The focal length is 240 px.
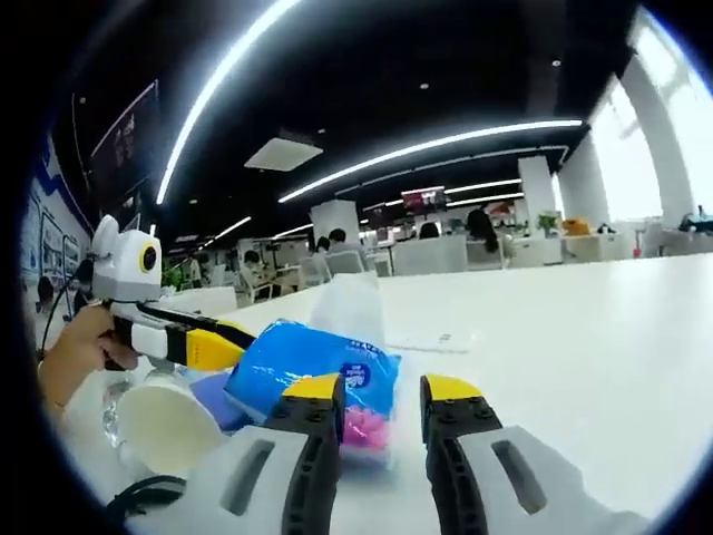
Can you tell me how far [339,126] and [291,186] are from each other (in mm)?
2084

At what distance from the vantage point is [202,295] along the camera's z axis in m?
1.65

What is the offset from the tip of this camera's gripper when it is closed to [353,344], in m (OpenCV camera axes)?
(-0.027, -0.008, 0.017)

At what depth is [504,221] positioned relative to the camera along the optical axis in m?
4.63

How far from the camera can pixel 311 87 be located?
2111mm

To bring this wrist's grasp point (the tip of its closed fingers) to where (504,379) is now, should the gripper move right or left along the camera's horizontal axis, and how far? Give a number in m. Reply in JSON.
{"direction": "right", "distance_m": 0.107}

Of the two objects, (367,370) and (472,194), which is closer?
(367,370)

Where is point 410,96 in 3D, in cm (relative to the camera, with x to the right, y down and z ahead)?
(44.7, -239.4, 258.0)

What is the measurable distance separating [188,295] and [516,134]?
5.46 meters

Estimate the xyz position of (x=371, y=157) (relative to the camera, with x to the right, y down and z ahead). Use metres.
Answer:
(-0.117, -2.105, 4.050)

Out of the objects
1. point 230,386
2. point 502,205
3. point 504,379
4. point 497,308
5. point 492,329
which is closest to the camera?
point 230,386

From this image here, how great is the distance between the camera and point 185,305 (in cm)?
151.0

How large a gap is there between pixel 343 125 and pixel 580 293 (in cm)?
365.8

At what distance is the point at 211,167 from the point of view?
3.02 meters

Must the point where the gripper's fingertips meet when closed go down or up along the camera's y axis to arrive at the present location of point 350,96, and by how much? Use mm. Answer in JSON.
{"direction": "up", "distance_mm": 2314}

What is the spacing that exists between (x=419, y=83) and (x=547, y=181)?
3.70 meters

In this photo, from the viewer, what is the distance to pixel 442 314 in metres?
0.41

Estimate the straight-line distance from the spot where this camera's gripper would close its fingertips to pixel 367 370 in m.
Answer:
0.02

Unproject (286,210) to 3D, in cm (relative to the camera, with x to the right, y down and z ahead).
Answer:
(-204.1, -136.6, 491.7)

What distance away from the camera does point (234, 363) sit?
0.13m

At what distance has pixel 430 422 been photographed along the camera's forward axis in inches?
2.75

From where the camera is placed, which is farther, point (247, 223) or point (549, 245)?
point (247, 223)

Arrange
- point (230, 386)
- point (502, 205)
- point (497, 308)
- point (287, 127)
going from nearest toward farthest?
1. point (230, 386)
2. point (497, 308)
3. point (287, 127)
4. point (502, 205)

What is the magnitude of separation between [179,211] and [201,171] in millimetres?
1825

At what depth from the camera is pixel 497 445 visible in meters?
0.05

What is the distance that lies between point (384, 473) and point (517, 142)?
531.1cm
